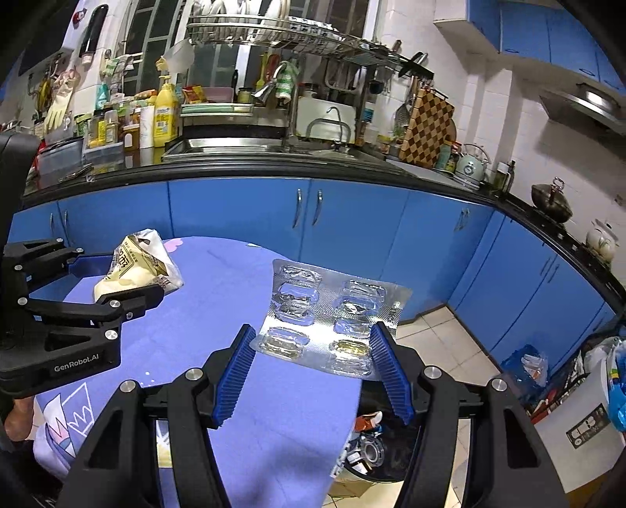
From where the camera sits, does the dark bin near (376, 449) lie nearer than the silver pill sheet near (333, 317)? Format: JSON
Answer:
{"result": false}
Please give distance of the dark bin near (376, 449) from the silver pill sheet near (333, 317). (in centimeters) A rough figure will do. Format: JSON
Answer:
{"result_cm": 56}
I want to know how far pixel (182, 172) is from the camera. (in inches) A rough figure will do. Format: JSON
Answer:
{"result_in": 19}
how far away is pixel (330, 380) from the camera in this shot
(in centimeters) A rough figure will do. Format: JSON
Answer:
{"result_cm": 31}
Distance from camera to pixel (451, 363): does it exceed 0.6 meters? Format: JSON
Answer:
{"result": true}
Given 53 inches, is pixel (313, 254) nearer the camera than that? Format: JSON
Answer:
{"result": true}
